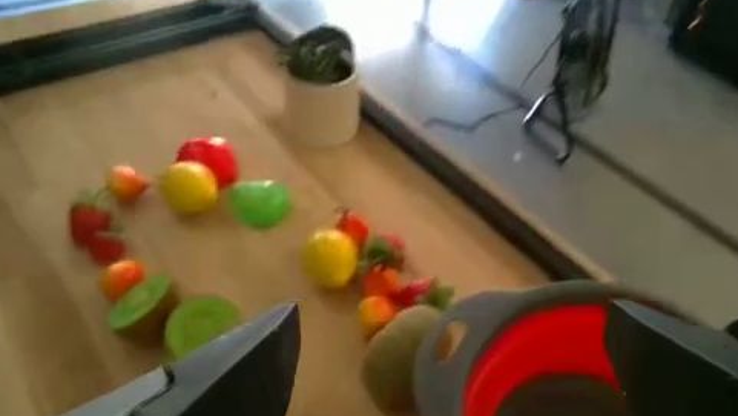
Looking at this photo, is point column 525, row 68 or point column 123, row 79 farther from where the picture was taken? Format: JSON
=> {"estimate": "point column 525, row 68"}
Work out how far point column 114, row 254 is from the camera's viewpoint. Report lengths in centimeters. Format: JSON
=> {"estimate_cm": 41.6}
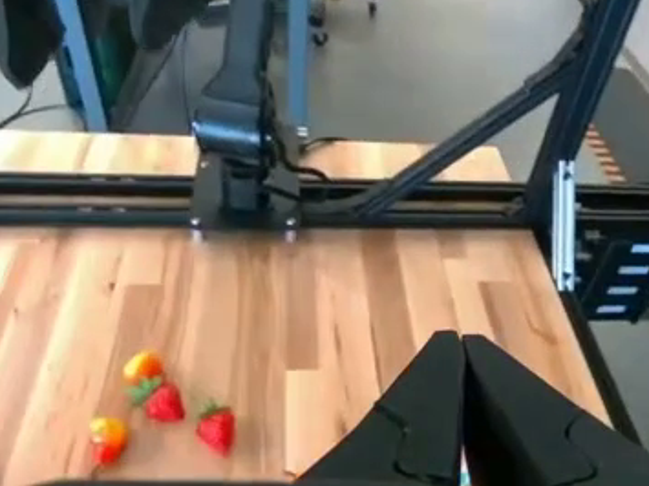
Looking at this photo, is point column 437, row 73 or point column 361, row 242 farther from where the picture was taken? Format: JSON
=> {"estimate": "point column 437, row 73"}
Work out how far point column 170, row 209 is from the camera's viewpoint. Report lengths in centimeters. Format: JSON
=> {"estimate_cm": 71.9}
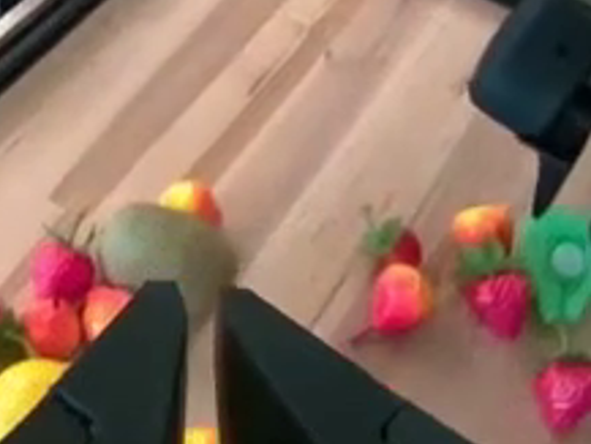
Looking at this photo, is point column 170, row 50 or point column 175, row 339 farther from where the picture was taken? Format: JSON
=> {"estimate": "point column 170, row 50"}
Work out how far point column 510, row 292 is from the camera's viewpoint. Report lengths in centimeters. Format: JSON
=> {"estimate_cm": 48.3}
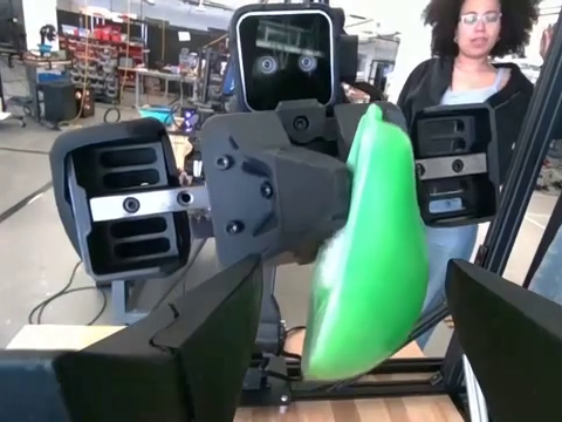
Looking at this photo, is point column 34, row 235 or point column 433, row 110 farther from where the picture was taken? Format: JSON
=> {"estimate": "point column 34, row 235"}
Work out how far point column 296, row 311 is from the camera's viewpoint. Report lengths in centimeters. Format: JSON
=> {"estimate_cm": 231.3}
